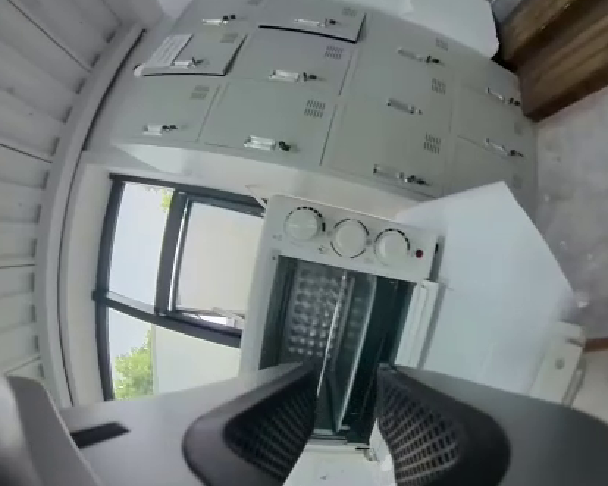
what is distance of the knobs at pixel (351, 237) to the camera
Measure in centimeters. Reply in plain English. The knobs at pixel (351, 237) sits 28.2 cm from the camera.
